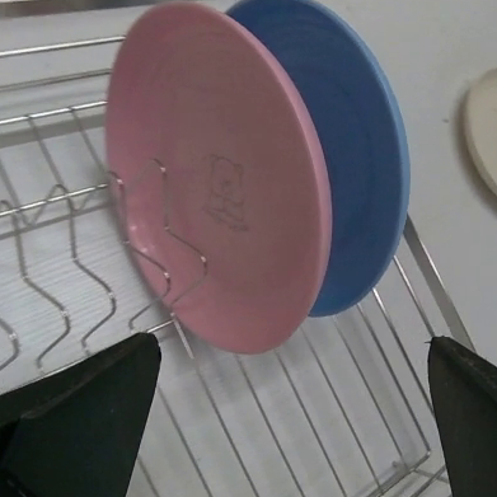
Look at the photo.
1. How close are the fingertips to the rack located at 292,451, distance-wise? [centimeters]
26.7
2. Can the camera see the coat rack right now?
Nope.
3. At which pixel can you see a pink plate, and how far away, in centimeters?
223,172, 29.3 cm
